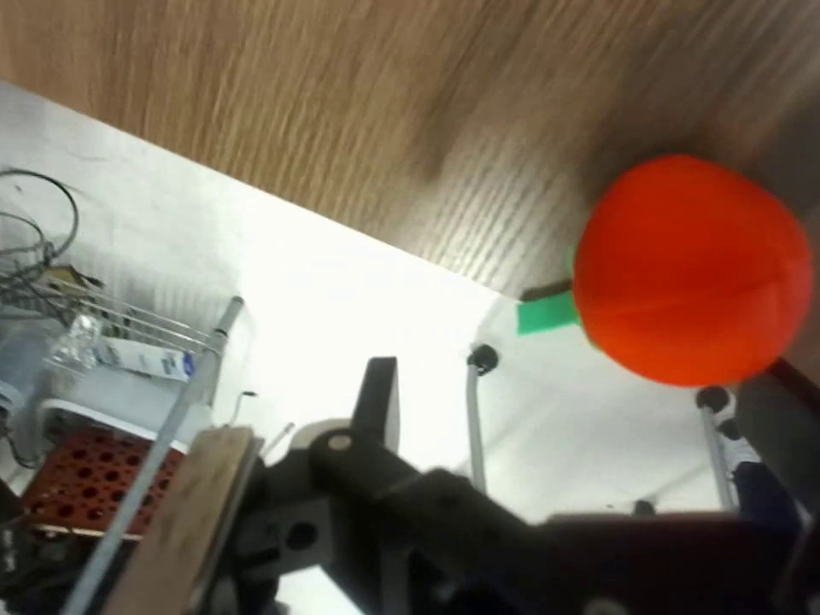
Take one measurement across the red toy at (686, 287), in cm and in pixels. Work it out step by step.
Real span ≈ 4.7 cm
Opposite edges: (642, 376), (742, 177)
Span in pixels = sqrt((742 - 642)^2 + (376 - 177)^2) = 223 px
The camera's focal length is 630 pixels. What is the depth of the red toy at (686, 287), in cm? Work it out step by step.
Distance = focal length * real span / span in pixels = 630 * 4.7 / 223 = 13.3 cm
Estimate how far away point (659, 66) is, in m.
0.138
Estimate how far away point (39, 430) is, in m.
1.122
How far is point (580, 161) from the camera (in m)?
0.155
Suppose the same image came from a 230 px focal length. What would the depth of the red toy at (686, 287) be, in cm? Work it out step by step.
Distance = focal length * real span / span in pixels = 230 * 4.7 / 223 = 4.8 cm
